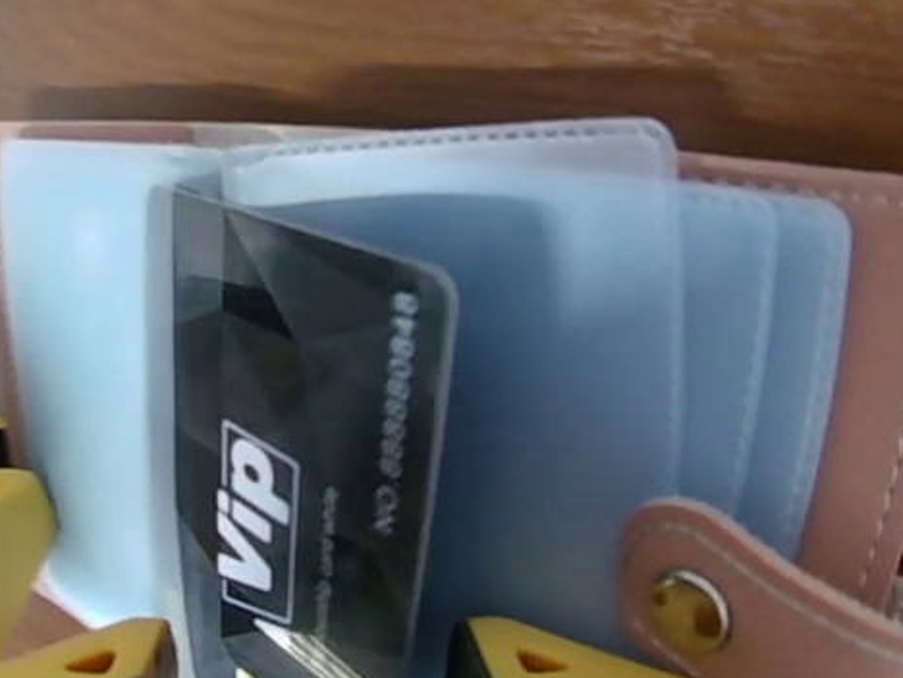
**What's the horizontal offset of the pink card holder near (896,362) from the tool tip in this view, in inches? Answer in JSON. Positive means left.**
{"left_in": -2.1}

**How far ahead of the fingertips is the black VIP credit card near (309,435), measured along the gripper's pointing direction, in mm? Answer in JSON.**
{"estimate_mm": 10}

